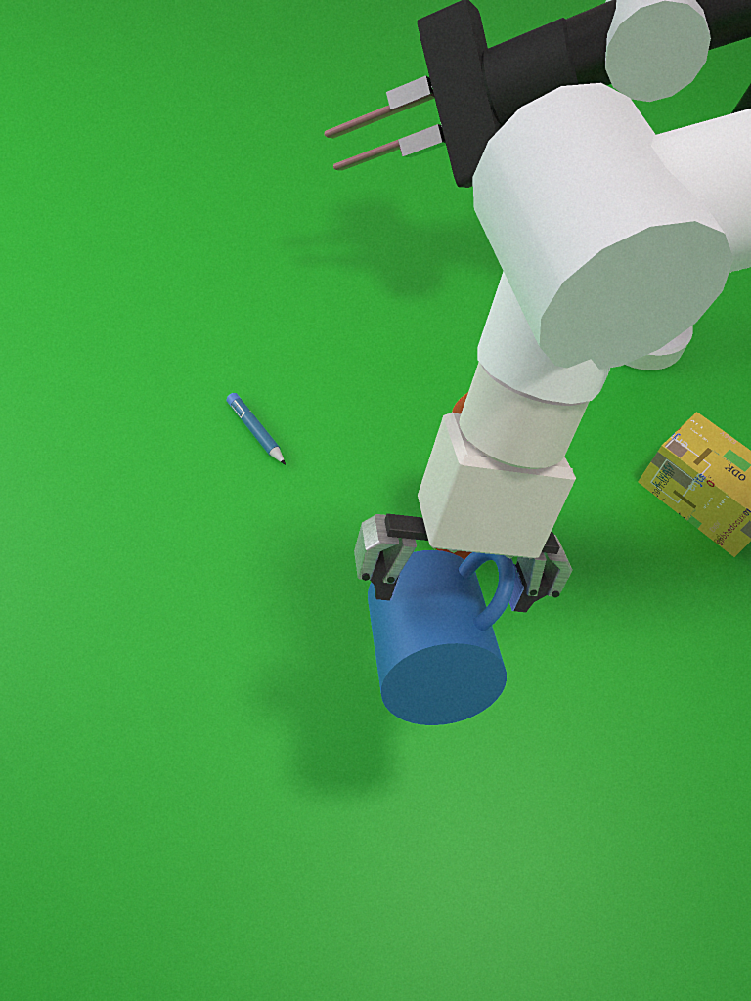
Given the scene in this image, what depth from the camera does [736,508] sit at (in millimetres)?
770

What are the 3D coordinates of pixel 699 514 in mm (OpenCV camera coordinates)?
(344, 15, 814)

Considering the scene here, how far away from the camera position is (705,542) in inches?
32.36

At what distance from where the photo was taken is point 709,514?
80.3cm

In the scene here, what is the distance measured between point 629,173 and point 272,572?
55.2 cm

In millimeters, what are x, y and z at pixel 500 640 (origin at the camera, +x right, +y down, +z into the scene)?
(122, 137, 750)

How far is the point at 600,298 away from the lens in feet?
1.03

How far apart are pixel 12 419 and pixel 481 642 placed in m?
0.64

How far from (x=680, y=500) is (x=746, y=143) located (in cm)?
56.7

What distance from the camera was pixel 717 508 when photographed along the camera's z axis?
790mm

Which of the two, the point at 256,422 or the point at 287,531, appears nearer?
the point at 287,531

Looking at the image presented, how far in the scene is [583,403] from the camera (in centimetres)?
37.3

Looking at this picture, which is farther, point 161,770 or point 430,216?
point 430,216

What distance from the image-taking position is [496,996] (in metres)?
0.60

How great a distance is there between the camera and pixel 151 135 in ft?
3.68

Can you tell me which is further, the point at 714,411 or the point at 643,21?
the point at 714,411

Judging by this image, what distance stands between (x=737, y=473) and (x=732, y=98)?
82.4 centimetres
